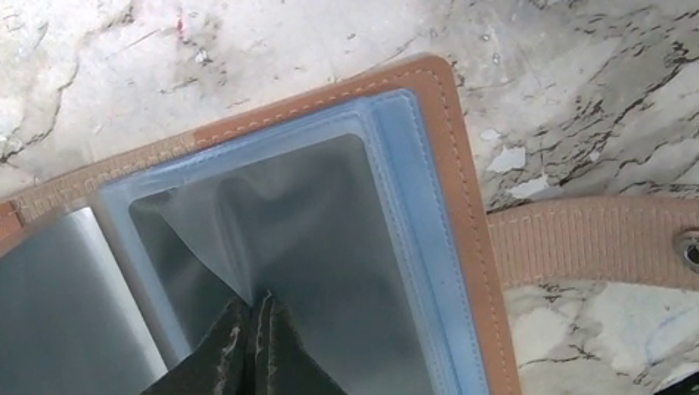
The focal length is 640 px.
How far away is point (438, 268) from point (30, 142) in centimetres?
10.0

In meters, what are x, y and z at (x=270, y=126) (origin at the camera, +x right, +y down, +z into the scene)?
(-0.018, -0.016, 0.143)

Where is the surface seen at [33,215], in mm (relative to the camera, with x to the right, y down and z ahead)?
(-73, 4, 141)

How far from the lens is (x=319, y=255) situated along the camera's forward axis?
0.149m

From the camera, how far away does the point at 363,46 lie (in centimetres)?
14.1

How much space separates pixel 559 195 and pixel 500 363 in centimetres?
4.6

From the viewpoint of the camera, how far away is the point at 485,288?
0.160 meters

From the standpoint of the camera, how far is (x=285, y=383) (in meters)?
0.090

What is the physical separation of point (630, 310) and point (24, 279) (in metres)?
0.151

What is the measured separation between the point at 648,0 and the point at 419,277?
79mm

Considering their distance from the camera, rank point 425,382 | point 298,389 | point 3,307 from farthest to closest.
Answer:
1. point 425,382
2. point 3,307
3. point 298,389

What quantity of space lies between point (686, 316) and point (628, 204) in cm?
5.0

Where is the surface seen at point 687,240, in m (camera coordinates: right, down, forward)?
(0.070, 0.009, 0.139)

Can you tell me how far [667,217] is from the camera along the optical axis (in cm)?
14.1

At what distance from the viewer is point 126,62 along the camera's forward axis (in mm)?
136

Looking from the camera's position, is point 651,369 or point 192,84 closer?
point 192,84

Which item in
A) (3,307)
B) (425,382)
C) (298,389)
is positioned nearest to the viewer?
(298,389)

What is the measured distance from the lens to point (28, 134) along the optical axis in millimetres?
138

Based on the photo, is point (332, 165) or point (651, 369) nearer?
point (332, 165)

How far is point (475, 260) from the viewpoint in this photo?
0.516ft

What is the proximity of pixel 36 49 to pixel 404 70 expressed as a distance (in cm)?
8.0

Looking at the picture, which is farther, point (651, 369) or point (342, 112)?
point (651, 369)

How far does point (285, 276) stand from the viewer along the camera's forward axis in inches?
5.83
